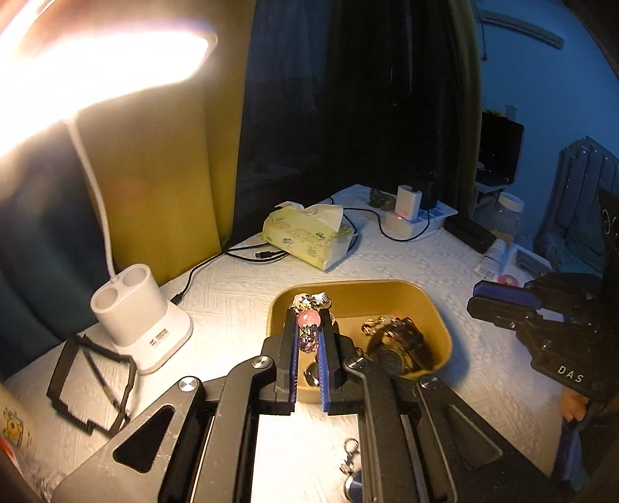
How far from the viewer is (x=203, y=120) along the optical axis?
234mm

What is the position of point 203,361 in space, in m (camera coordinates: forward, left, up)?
(0.218, 0.111, -0.117)

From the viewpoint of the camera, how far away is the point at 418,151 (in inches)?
33.67

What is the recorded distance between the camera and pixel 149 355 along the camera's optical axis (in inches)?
7.96

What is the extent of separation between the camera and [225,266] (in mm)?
357

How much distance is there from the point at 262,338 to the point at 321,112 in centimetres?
68.6

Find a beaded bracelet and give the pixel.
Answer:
(308,319)

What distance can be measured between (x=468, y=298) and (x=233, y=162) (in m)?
0.40

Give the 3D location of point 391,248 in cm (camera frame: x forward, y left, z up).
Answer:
(39.6, -14.7, 0.6)

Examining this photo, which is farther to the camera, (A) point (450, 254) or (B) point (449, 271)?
(A) point (450, 254)

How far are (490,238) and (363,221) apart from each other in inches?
10.91

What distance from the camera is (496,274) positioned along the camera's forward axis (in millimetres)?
312

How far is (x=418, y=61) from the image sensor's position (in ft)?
2.17

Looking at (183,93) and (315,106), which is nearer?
(183,93)

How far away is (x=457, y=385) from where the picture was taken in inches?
7.30

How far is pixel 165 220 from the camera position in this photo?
27.3cm

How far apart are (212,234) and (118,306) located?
189 mm

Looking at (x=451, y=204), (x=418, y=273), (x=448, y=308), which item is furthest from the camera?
(x=451, y=204)
